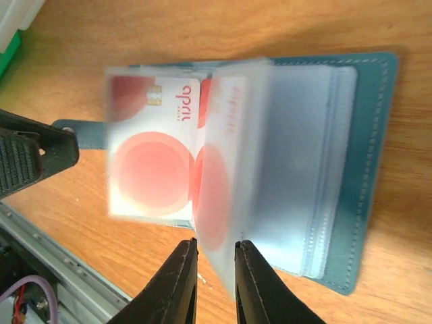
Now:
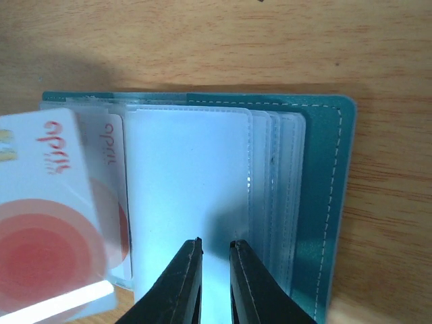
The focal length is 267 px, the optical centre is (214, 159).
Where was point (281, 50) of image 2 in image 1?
[342, 19]
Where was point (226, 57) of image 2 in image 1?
[296, 27]
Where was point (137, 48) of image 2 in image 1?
[218, 23]
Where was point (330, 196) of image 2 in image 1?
[377, 130]
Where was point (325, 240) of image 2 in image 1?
[368, 169]
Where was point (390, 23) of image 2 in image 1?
out of view
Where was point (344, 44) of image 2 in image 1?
[396, 11]
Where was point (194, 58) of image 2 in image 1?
[268, 29]
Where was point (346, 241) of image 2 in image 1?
[388, 170]
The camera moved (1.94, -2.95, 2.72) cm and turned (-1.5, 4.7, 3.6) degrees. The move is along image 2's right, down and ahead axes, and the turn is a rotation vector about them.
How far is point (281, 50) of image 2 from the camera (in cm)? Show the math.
Same point in image 1: (342, 19)
Lens distortion: small
Corrected for the turn = (342, 19) rotated by (1.5, -4.7, -3.6) degrees = (309, 8)
Shift in y = 8 - 50 = -42 px
Pixels from centre = 8 - 159 = -151 px
Depth = (focal length × move down - pixels from centre × move ahead) / shift = (267 × (-2.95) - (-151) × 2.72) / (-42) = (-787.65 - (-410.72)) / (-42) = -376.93 / (-42) = 9.0 cm
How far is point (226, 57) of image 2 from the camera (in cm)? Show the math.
Same point in image 1: (296, 27)
Lens distortion: small
Corrected for the turn = (296, 27) rotated by (1.5, -4.7, -3.6) degrees = (265, 17)
Shift in y = 17 - 57 = -40 px
Pixels from centre = 17 - 159 = -142 px
Depth = (focal length × move down - pixels from centre × move ahead) / shift = (267 × (-2.95) - (-142) × 2.72) / (-40) = (-787.65 - (-386.24)) / (-40) = -401.41 / (-40) = 10.0 cm
